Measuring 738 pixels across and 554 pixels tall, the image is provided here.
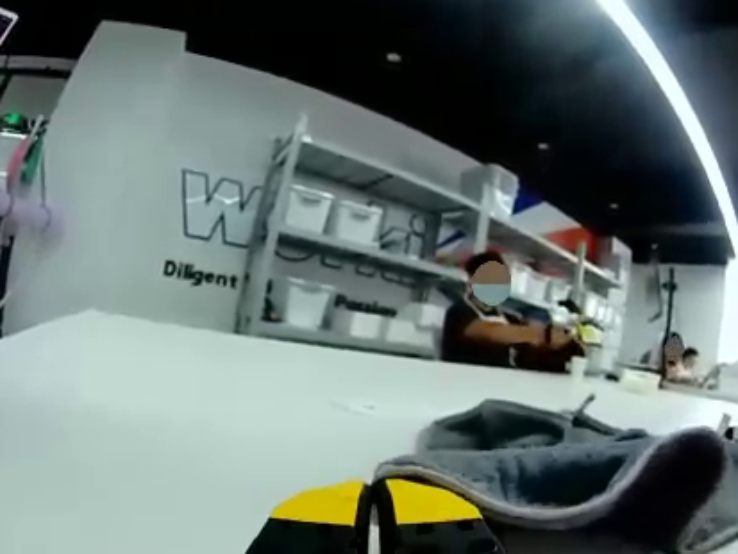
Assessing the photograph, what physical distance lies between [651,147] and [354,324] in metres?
3.12

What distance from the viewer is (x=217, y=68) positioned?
96.60 inches

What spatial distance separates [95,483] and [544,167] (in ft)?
13.36

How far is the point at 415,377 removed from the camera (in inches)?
31.47

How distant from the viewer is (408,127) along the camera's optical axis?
329.0 cm

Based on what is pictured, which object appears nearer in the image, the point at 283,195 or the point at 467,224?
the point at 283,195

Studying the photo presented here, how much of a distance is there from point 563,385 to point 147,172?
2677mm

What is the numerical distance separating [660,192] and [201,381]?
465.8 centimetres

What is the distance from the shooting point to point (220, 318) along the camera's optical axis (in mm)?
2511

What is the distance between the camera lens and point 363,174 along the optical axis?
2620mm

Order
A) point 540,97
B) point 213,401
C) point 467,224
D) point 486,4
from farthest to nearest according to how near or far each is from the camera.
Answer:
1. point 467,224
2. point 540,97
3. point 486,4
4. point 213,401

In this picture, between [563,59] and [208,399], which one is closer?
[208,399]

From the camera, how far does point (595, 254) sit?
189.06 inches

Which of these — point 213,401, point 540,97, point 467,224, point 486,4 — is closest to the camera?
point 213,401

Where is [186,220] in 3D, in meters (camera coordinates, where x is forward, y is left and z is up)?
(2.394, 1.252, 0.410)

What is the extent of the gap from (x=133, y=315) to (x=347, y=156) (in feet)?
5.81

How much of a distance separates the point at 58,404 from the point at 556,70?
302.2 centimetres

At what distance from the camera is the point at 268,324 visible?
2130 mm

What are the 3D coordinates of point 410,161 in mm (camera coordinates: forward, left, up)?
(3283, -363, 1035)

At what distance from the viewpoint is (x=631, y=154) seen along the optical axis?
2866 millimetres

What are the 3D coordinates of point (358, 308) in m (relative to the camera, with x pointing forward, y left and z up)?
(3.031, 0.086, -0.249)

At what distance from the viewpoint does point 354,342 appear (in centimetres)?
238.2

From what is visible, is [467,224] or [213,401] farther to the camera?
[467,224]
